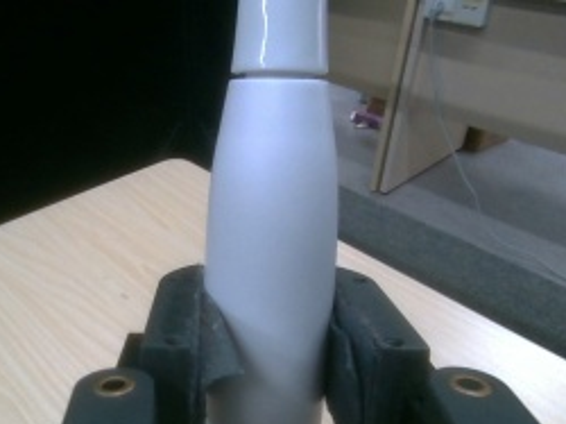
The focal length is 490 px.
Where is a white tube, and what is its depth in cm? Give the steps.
Position in the image: (272, 216)
Endpoints: (221, 310), (328, 312)
Span in the image = sqrt((328 - 221)^2 + (312 - 310)^2) = 107 px
Real span ≈ 2.0 cm
Distance from the camera = focal length * real span / span in the image = 490 * 2.0 / 107 = 9.2 cm
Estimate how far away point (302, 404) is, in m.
0.094
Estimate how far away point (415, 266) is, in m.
1.609
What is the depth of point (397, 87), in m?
1.702
